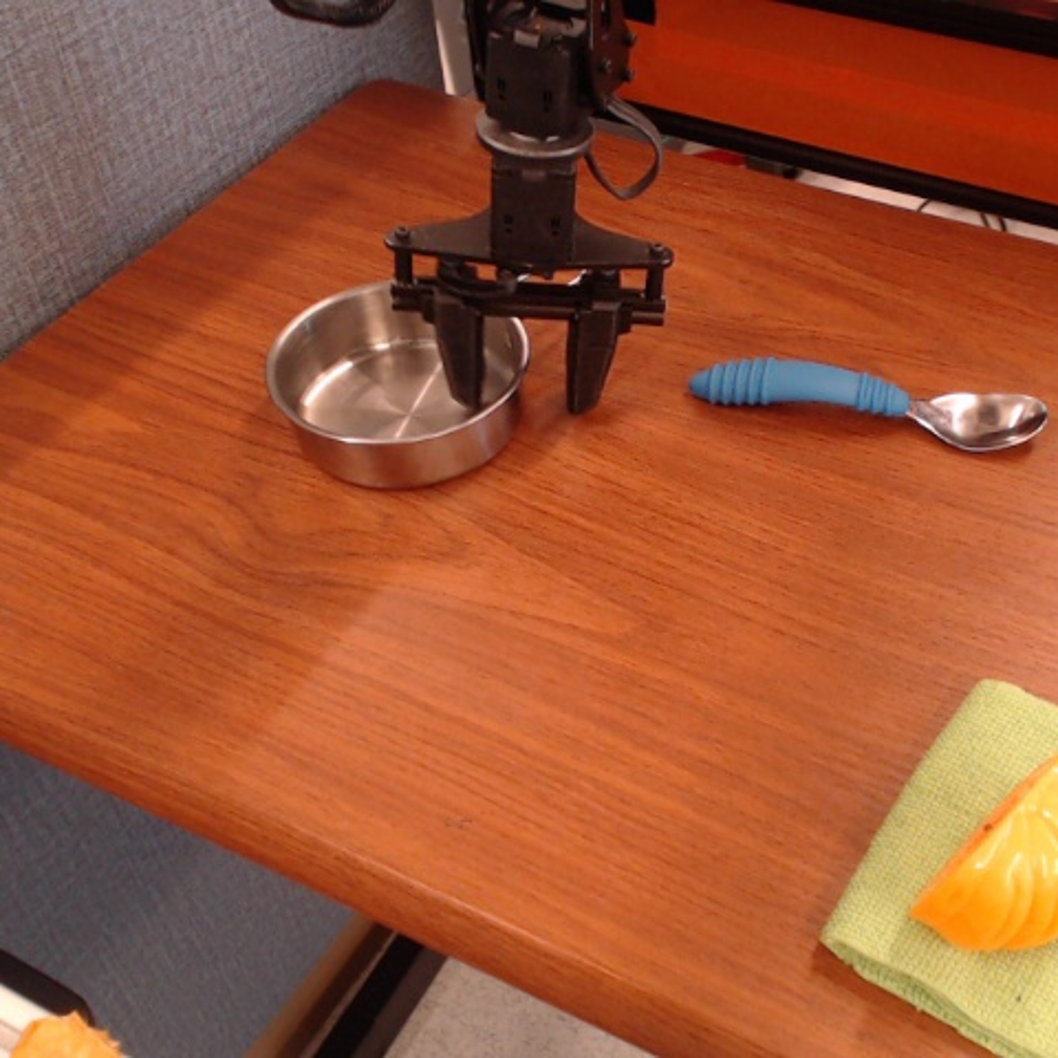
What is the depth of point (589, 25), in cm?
41.3
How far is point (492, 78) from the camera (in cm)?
43.3
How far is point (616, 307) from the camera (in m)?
0.487
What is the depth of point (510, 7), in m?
0.452
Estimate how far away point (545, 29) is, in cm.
43.0
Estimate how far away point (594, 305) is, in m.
0.486
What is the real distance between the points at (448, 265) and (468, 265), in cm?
1.5
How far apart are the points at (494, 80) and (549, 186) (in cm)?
3.9
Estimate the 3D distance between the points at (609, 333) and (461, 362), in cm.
5.6
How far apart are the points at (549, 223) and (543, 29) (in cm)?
6.4
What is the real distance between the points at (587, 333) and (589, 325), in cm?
0.4
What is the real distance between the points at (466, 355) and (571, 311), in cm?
4.2
